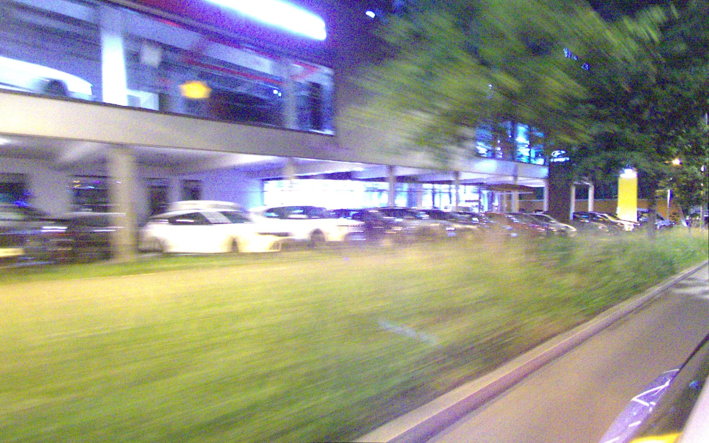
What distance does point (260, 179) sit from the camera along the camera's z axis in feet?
93.8

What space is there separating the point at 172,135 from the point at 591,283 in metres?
11.7

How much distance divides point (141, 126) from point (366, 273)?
8.39 meters

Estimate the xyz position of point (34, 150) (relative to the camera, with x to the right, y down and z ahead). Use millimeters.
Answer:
(-13796, -2804, 16015)

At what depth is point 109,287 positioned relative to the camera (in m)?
5.80

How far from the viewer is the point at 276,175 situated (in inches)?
1033

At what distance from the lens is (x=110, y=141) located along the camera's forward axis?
10.6 meters

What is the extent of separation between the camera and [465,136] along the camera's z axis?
6.40 metres

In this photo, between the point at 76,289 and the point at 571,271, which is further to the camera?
the point at 571,271

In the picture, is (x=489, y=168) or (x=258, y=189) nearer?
(x=489, y=168)

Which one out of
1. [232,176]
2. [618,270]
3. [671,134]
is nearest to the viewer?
[618,270]

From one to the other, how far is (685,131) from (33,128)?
66.9ft

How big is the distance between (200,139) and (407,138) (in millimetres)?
8805

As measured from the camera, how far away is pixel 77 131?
1014cm

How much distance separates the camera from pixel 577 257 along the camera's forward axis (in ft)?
22.0

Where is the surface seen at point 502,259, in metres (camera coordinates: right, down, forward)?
(2.34, 0.62, 5.65)

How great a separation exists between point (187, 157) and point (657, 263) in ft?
63.4

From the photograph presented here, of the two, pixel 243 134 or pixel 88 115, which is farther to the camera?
pixel 243 134

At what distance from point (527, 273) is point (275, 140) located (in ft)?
35.5

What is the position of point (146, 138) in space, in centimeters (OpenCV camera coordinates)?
(-622, -232, 1123)

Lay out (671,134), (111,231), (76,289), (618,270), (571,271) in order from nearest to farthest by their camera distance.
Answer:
(76,289), (571,271), (618,270), (111,231), (671,134)

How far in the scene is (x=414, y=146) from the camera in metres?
6.28

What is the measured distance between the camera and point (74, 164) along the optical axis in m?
17.2
